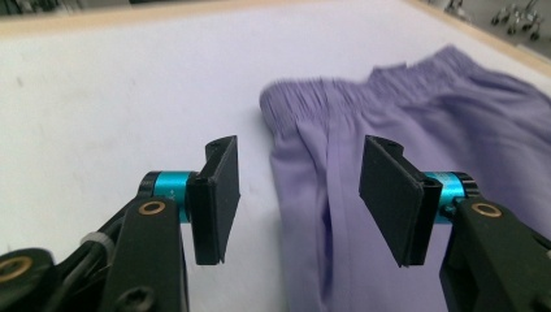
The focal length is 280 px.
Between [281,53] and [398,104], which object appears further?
[281,53]

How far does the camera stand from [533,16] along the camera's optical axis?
252.3cm

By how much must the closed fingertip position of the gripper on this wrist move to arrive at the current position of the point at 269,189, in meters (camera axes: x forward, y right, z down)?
(0.055, -0.013, 0.012)

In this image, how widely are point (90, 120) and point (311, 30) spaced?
0.244m

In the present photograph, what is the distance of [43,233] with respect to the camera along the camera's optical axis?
132 millimetres

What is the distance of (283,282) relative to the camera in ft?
0.442

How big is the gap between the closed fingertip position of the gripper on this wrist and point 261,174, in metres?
0.064

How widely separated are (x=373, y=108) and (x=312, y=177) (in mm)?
90

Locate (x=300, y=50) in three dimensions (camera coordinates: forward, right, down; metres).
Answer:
(0.286, 0.026, -0.108)

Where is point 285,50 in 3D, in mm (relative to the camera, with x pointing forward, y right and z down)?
(281, 10, -106)

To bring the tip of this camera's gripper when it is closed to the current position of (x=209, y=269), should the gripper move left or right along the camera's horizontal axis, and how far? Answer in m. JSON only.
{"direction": "left", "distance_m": 0.041}

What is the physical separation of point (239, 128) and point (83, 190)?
99 mm

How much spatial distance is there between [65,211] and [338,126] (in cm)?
16.3

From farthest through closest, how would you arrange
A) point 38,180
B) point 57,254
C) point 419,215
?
point 38,180 → point 57,254 → point 419,215

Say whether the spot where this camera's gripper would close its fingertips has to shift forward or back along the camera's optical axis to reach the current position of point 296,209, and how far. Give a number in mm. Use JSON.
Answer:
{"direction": "forward", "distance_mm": 38}

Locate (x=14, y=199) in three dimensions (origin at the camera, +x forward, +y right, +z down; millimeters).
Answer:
(140, -130, 22)

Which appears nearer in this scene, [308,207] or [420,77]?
[308,207]

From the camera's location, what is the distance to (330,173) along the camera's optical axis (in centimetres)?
16.2

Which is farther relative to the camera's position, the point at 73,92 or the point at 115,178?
the point at 73,92

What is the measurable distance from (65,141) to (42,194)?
1.49 inches

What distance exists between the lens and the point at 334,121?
0.633 ft

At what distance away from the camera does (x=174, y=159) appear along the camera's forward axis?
0.172 meters

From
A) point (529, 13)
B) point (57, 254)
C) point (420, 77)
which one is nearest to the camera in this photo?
point (57, 254)

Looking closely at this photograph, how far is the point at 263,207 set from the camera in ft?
0.524

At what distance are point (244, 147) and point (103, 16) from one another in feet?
0.695

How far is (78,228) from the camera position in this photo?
0.446ft

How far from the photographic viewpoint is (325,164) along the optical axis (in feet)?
0.545
